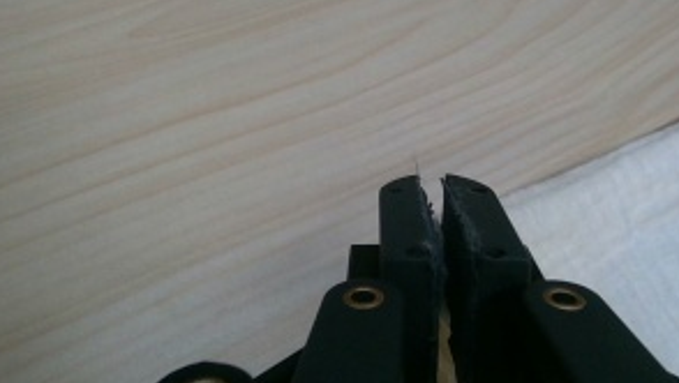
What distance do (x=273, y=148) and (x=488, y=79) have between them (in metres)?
0.088

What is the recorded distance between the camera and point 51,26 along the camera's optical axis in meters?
0.206

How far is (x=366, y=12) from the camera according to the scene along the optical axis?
213 mm

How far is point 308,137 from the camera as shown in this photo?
0.176m

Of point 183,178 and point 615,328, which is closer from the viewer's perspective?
point 615,328

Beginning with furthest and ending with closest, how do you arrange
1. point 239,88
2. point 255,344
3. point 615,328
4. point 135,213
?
point 239,88, point 135,213, point 255,344, point 615,328

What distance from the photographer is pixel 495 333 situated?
76 millimetres

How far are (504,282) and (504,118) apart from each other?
12.0 cm

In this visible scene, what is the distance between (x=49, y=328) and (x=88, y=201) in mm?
40

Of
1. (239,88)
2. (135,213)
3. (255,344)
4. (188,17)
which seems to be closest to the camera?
(255,344)

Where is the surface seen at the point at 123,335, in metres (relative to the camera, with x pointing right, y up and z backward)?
(-0.057, -0.039, -0.140)

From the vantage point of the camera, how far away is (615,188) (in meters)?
0.164

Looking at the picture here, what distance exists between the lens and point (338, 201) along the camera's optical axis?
162 mm

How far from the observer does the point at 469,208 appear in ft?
0.296

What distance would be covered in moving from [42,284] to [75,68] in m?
0.086

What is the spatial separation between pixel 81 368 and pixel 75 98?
0.097 m

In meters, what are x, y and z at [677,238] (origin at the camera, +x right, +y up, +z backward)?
(0.111, -0.016, -0.154)

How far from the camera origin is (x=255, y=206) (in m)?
0.161

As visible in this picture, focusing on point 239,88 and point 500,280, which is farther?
point 239,88

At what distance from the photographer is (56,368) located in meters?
0.136

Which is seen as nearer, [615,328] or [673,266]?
[615,328]

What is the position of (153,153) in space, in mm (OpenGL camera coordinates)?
(-61, 13, -173)

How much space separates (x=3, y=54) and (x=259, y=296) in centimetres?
14.0
